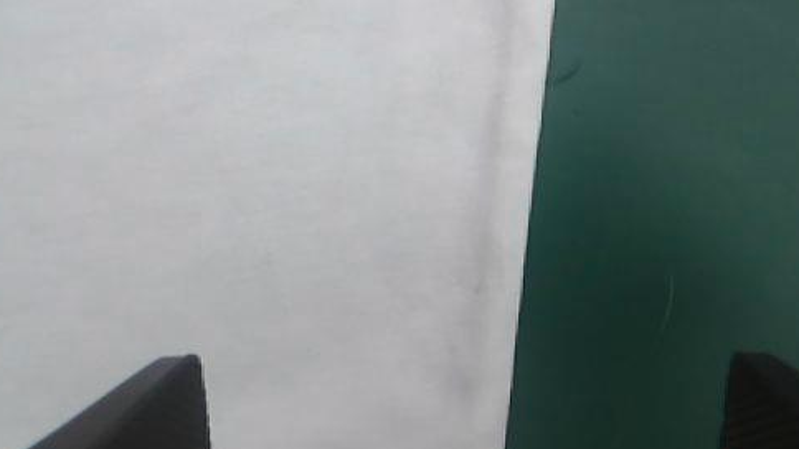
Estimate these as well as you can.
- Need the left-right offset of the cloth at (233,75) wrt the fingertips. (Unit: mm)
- Left: 63 millimeters
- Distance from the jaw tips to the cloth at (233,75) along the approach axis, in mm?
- 123 millimeters
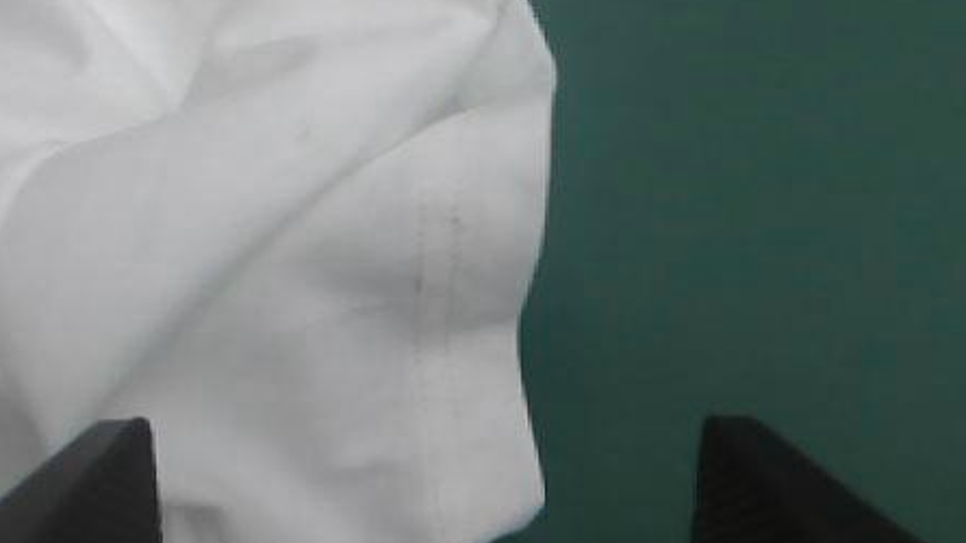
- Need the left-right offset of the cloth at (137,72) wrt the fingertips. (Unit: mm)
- Left: 58 millimeters
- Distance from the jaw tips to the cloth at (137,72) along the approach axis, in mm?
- 118 millimeters
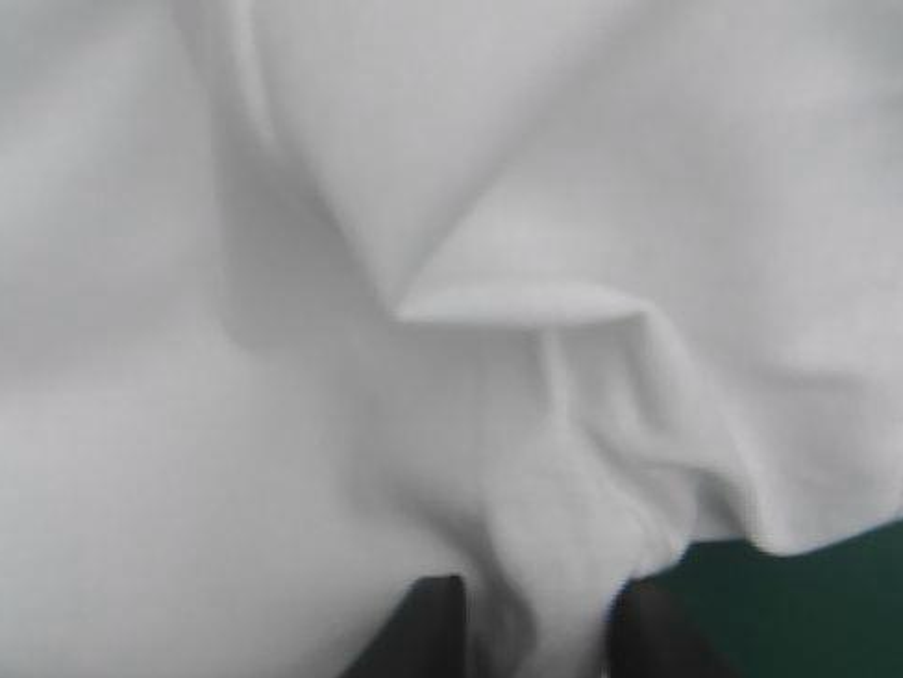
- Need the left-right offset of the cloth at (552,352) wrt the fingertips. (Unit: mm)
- Right: 3 millimeters
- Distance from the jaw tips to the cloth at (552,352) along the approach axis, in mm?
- 13 millimeters
